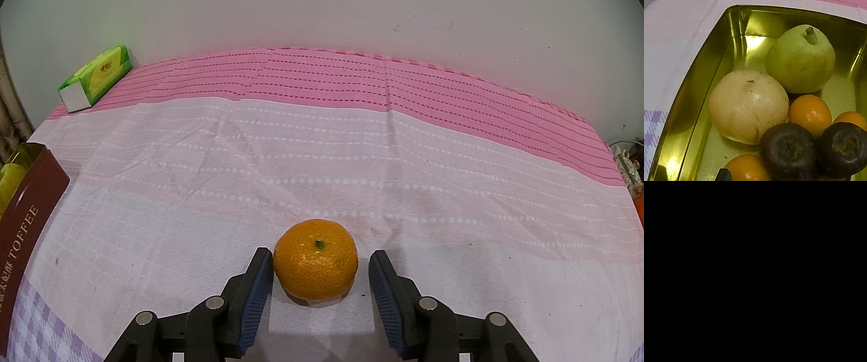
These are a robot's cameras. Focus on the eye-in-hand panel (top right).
If you measured straight from pixel (796, 110) to pixel (805, 15) with a ruler, what would you get (centimetres)? Answer: 11 centimetres
Determine whether pixel (657, 7) is positioned farther from the camera than pixel (796, 110). Write 1 for yes and 0 for no. Answer: 1
Measure how far pixel (667, 103) and pixel (731, 117) are from each other. (Unit: centimetres) Answer: 10 centimetres
